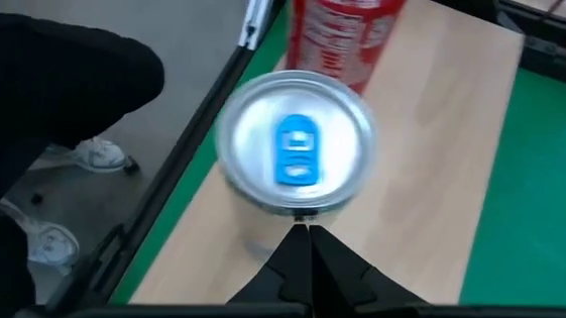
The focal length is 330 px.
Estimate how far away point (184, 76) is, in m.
1.250
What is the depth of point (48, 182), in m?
1.042
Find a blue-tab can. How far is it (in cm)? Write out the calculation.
Position in the image: (297, 134)
Endpoints: (296, 71), (296, 215)
Size in pixels = 215 − 71 = 144 px
True size ≈ 5.8 cm
Distance from the camera = focal length × true size ÷ size in pixels = 330 × 5.8 ÷ 144 = 13.3 cm
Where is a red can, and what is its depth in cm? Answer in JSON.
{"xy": [341, 28], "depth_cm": 17.1}
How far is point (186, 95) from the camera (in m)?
1.214
